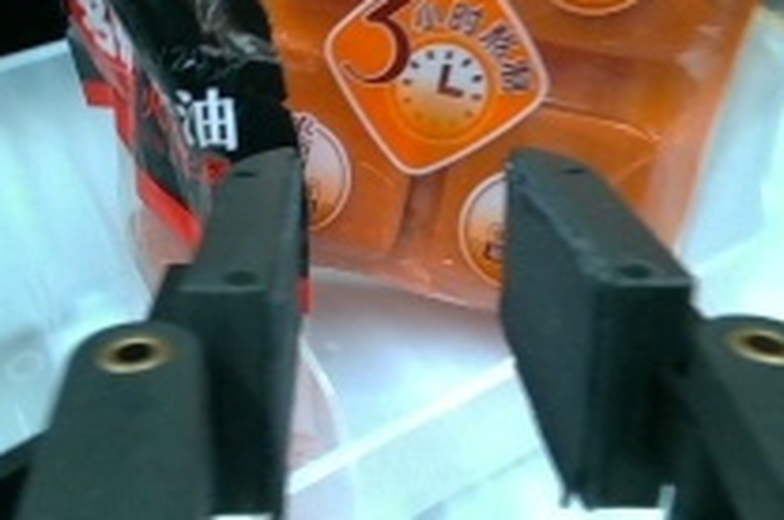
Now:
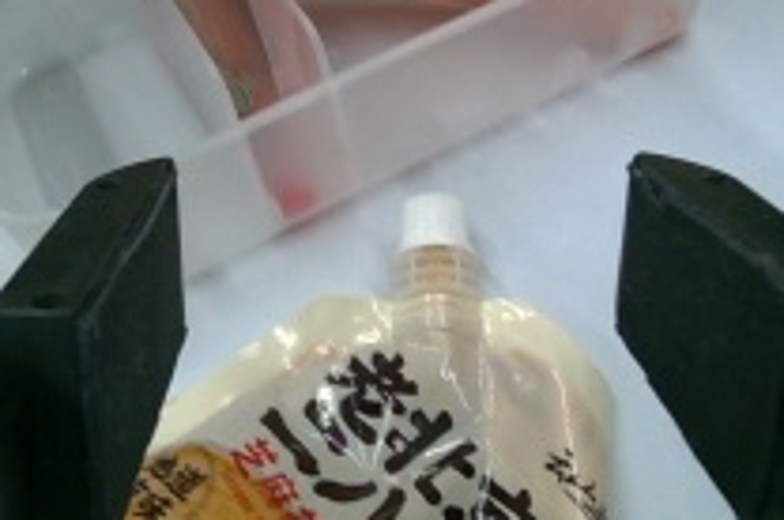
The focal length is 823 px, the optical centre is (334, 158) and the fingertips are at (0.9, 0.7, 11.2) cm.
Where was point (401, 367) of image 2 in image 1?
out of view
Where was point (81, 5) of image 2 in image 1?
[57, 275]
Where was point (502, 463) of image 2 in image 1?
out of view
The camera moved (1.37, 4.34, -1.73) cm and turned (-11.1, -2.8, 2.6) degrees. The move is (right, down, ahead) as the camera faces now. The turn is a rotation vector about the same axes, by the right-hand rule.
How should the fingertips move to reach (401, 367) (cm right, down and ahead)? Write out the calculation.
Same point in image 1: out of view, so can't triangulate
Estimated depth ≈ 18.7 cm
Right of the camera = (x - centre x) * depth / focal length = (401 - 334) * 18.7 / 823 = 1.5 cm
Down from the camera = (y - centre y) * depth / focal length = (367 - 158) * 18.7 / 823 = 4.7 cm
From the fingertips = (right, down, depth) - fingertips = (1.5, 4.7, 18.7) - (0.9, 0.7, 11.2) = (0.6, 4.0, 7.5) cm
Would the fingertips close on that exact spot? no
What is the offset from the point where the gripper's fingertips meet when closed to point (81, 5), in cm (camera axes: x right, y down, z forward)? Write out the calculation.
Same point in image 1: (57, 275)
Lens distortion: small
Corrected for the turn = (57, 275) rotated by (11.1, 2.8, -2.6) degrees = (106, 125)
Parallax in y = 125 - 5 = 120 px
Pixels from centre = 125 - 158 = -33 px
Depth = (focal length * move down - pixels from centre * move ahead) / parallax = (823 * 4.34 - (-33) * (-1.73)) / 120 = (3571.82 - 57.09) / 120 = 3514.73 / 120 = 29.3 cm
Right of the camera = (x - centre x) * depth / focal length = (81 - 334) * 29.3 / 823 = -9.0 cm
Down from the camera = (y - centre y) * depth / focal length = (5 - 158) * 29.3 / 823 = -5.4 cm
From the fingertips = (right, down, depth) - fingertips = (-9.0, -5.4, 29.3) - (0.9, 0.7, 11.2) = (-9.9, -6.1, 18.1) cm
Would the fingertips close on that exact spot? no
